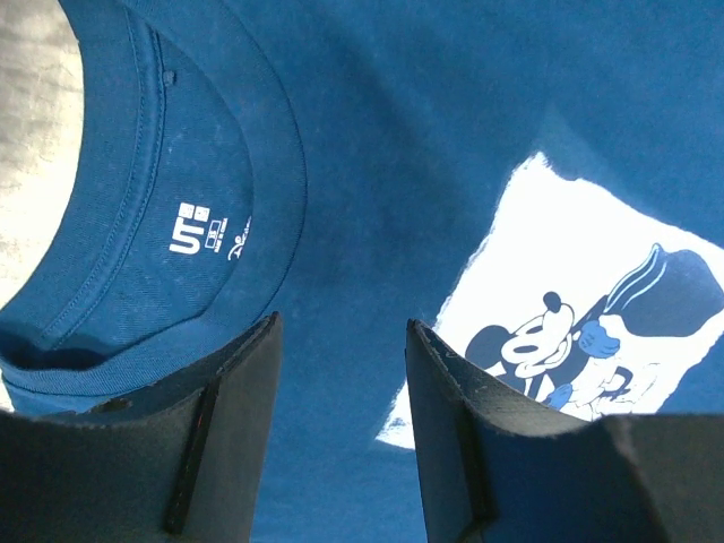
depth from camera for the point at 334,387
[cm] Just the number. 23.3
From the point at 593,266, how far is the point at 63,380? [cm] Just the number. 26.3
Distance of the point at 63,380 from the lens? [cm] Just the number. 19.7
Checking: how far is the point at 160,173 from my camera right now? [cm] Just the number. 17.3
